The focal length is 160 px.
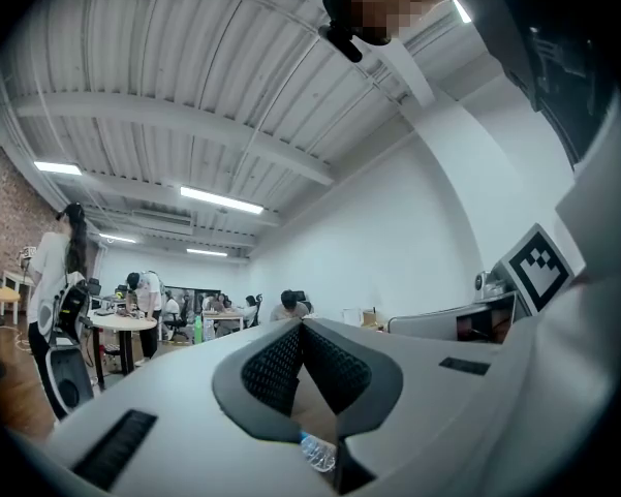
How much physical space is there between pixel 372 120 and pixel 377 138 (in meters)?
0.264

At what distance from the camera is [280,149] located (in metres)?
1.765

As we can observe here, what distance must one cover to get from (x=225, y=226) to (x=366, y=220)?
388.7cm

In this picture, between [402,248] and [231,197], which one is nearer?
[402,248]

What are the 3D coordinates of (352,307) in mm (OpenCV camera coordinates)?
(577, 805, 2031)

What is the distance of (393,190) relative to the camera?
1.722m

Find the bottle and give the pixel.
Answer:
[316,452]

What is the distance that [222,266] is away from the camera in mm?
4902

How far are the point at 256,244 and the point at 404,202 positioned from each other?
4324 mm

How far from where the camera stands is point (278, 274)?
3652mm

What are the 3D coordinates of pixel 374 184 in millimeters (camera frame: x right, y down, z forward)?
(872, -860, 1928)

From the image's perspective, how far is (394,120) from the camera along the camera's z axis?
1561 mm

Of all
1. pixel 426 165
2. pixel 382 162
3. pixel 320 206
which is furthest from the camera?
pixel 320 206

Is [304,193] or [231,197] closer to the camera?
[231,197]

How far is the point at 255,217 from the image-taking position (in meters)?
3.330

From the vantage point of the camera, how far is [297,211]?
3167mm

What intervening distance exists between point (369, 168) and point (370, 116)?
72.3 centimetres

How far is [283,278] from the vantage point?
345.7 centimetres
